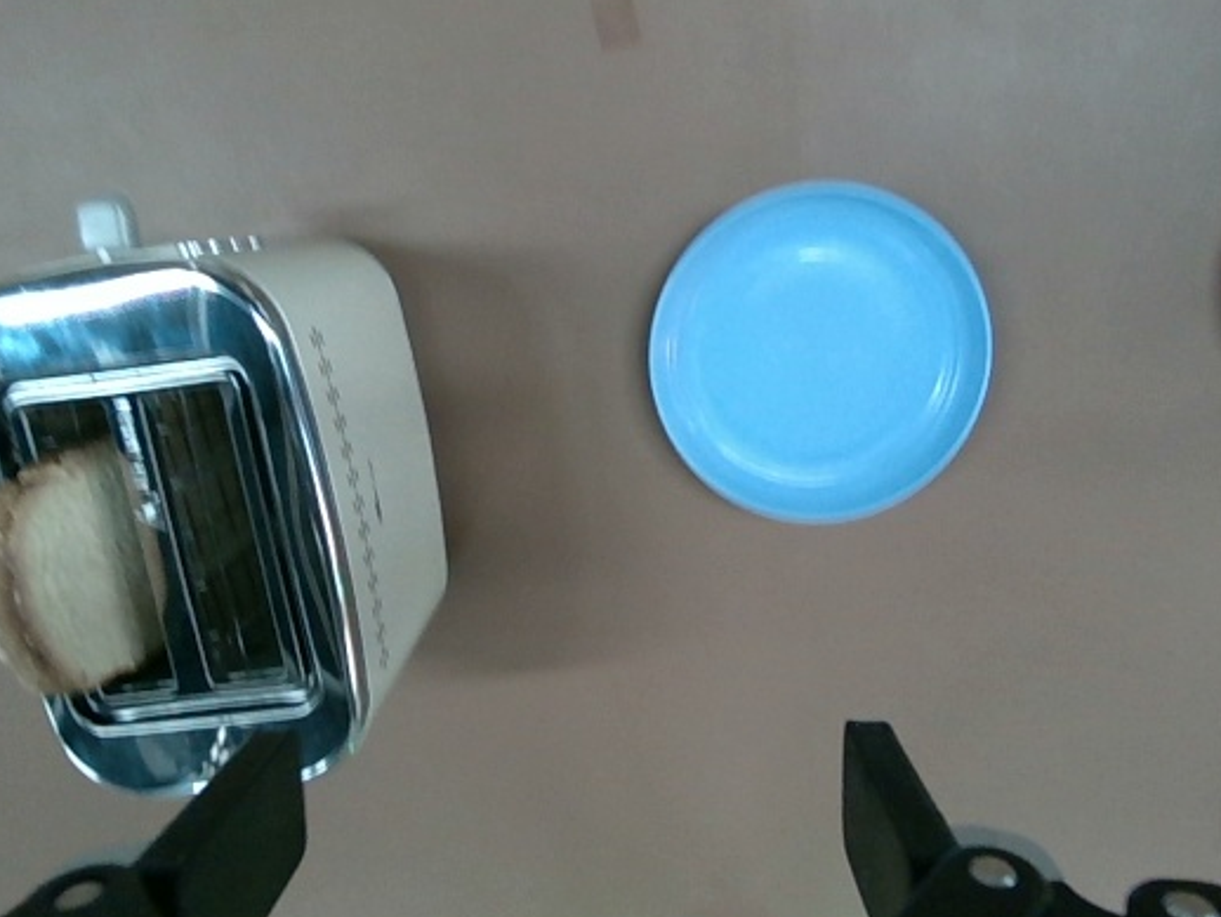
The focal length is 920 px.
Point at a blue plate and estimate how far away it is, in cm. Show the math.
Location: (821, 328)
Opposite edges: (651, 352), (991, 352)
Span in pixels = 991 - 651 = 340 px
Real span ≈ 20.0 cm
Distance = focal length · real span / span in pixels = 920 · 20.0 / 340 = 54.1 cm
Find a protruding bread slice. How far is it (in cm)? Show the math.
Location: (67, 574)
Opposite edges: (27, 470), (102, 681)
Span in pixels = √((102 - 27)² + (681 - 470)²) = 224 px
Real span ≈ 9.6 cm
Distance = focal length · real span / span in pixels = 920 · 9.6 / 224 = 39.4 cm
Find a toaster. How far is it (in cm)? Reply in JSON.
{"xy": [243, 364], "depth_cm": 38.0}
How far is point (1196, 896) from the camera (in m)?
0.095
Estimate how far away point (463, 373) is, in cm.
56.3
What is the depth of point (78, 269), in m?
0.379
